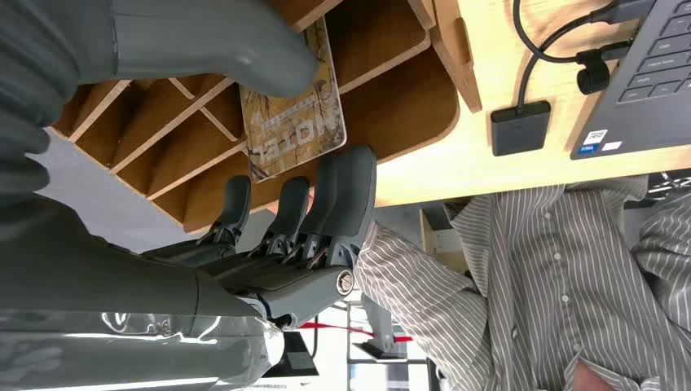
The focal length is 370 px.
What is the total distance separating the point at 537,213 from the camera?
21.66 inches

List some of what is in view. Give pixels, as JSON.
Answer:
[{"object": "rack", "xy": [391, 106]}, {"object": "card", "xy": [294, 123]}]
